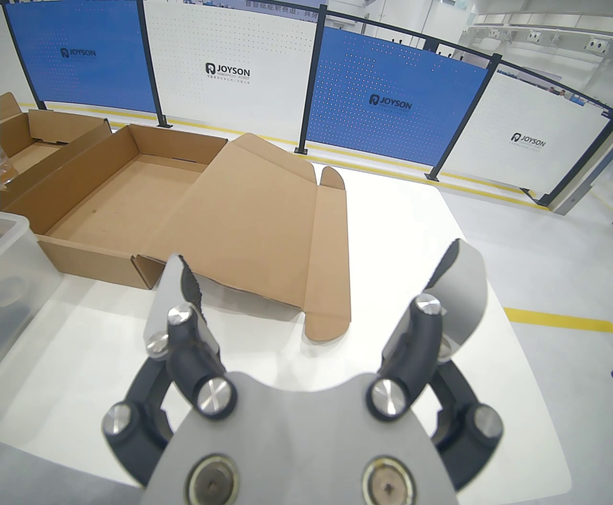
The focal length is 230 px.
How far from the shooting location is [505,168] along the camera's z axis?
234.4 centimetres

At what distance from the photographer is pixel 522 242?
1.899 m

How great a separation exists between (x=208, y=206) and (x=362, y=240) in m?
0.264

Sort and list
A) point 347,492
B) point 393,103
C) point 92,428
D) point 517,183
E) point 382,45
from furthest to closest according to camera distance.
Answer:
1. point 517,183
2. point 393,103
3. point 382,45
4. point 92,428
5. point 347,492

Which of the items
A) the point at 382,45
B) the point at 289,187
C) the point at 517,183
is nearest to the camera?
the point at 289,187

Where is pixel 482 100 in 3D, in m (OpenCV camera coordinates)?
(1.568, -1.281, 1.942)

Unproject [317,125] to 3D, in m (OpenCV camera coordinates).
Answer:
(0.109, -1.188, 2.290)

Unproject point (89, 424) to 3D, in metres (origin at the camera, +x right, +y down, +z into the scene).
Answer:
(-0.204, 0.169, 0.189)

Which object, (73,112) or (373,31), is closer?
(373,31)

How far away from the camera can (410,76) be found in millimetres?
1897

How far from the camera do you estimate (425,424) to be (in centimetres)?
23.3

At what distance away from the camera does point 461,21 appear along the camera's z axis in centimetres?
220.7

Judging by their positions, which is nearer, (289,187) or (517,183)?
(289,187)

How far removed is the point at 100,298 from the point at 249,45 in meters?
2.373

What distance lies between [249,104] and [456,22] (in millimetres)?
2348

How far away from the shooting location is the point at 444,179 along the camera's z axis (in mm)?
2487

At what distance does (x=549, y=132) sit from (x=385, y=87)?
166.1cm

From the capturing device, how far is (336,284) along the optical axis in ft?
1.115

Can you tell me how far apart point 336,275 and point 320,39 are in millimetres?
2236

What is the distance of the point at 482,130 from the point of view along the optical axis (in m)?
2.121

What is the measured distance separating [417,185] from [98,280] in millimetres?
673

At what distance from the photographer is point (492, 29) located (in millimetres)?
2307
